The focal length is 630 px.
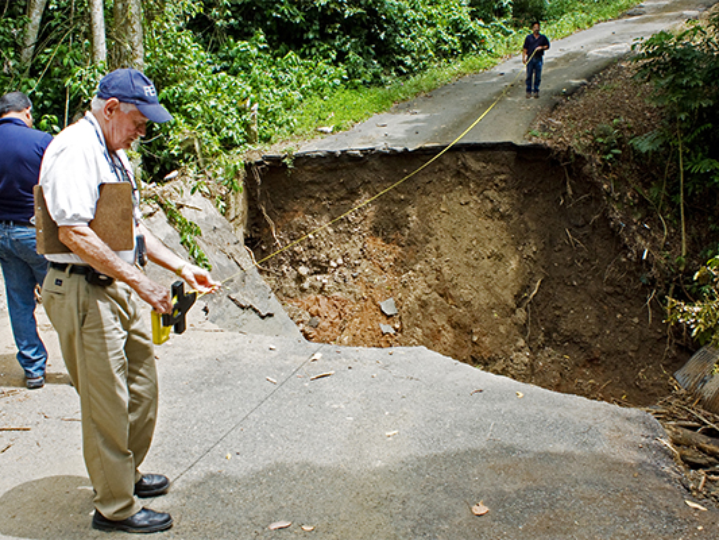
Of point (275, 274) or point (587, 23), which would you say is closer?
point (275, 274)

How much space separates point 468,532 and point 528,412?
1.50 meters

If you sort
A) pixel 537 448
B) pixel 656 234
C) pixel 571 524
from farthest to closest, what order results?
1. pixel 656 234
2. pixel 537 448
3. pixel 571 524

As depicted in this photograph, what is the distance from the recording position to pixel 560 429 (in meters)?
4.40

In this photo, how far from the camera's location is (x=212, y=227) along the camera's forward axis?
8473mm

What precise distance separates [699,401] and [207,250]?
19.6 ft

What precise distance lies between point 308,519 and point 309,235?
22.2 feet

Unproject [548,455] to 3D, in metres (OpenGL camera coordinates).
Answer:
(1.23, -1.21, -4.09)

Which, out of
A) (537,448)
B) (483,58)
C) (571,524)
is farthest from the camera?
(483,58)

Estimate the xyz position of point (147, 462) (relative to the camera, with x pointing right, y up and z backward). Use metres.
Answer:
(-1.35, -1.22, -3.96)

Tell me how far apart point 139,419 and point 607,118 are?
851cm

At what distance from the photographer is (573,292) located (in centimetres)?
891

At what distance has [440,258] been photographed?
943 centimetres

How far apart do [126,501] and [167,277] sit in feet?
14.1

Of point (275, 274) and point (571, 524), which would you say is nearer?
point (571, 524)

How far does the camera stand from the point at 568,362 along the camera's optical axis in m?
8.58

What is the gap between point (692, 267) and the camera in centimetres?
837

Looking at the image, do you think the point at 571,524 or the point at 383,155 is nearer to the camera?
the point at 571,524

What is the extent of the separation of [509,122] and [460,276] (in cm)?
274

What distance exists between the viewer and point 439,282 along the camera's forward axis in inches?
366

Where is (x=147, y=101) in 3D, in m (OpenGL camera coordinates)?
(-1.04, 0.82, -3.06)

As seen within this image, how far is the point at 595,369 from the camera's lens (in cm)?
845

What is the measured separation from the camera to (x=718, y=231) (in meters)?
8.43
